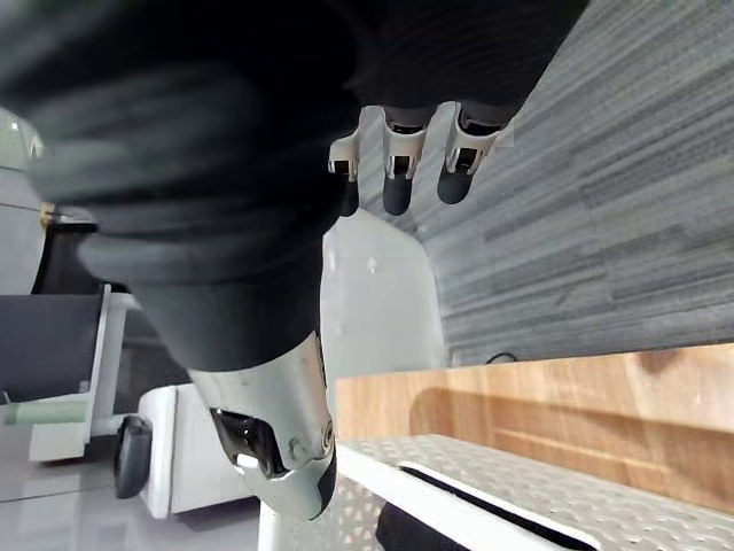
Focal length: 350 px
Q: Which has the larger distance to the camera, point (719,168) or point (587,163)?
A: point (587,163)
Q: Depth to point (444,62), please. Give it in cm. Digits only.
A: 6.5
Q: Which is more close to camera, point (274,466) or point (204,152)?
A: point (204,152)
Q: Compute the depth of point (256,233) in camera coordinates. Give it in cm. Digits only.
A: 5.4
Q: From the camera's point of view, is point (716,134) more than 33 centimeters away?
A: Yes
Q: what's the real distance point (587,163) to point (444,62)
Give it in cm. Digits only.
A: 83.3
